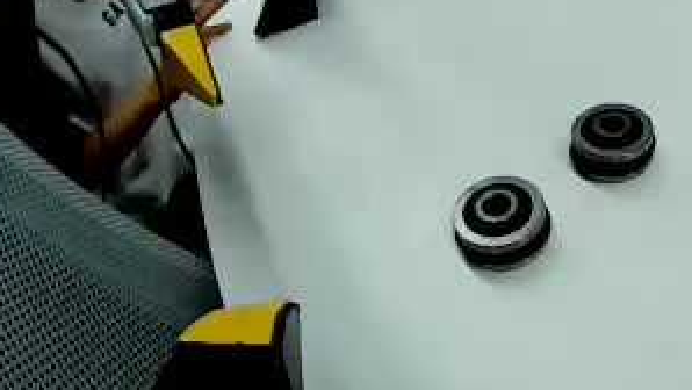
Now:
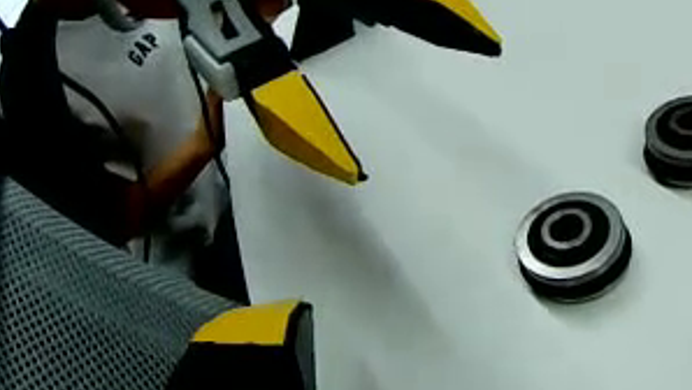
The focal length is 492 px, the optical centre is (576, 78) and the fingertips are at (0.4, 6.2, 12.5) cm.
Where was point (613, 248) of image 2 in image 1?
[534, 224]
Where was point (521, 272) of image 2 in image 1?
[455, 240]
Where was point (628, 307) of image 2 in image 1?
[546, 276]
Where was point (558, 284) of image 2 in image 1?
[486, 251]
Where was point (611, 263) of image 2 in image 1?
[533, 237]
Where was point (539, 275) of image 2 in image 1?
[471, 242]
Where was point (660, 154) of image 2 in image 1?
[583, 151]
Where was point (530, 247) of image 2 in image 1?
[465, 218]
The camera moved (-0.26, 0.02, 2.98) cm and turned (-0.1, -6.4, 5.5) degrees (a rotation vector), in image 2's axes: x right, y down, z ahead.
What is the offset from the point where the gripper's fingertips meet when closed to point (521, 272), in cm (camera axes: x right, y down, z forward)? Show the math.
Match in image 1: (455, 240)
Lens distortion: small
Corrected for the turn = (455, 240) rotated by (0.1, 6.4, -5.5) degrees = (528, 244)
Shift in y = 244 - 272 = -28 px
Pixels from centre = 244 - 78 = 166 px
Depth = (focal length * move down - pixels from centre * move ahead) / shift = (492 * 0.02 - 166 * 2.98) / (-28) = (9.84 - 494.68) / (-28) = -484.84 / (-28) = 17.3 cm
Right of the camera ≈ -2.0 cm
Down from the camera ≈ 7.2 cm
Offset = (right, down, depth) - fingertips = (-2.0, 7.2, 17.3) - (0.4, 6.2, 12.5) = (-2.4, 1.0, 4.8) cm
Between the fingers? no
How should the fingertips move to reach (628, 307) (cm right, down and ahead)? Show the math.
Match in image 1: (546, 276)
Lens distortion: too large to triangulate
Depth ≈ 16.1 cm
Right of the camera ≈ 1.9 cm
Down from the camera ≈ 8.1 cm
Offset = (right, down, depth) - fingertips = (1.9, 8.1, 16.1) - (0.4, 6.2, 12.5) = (1.5, 1.9, 3.6) cm
Between the fingers? no
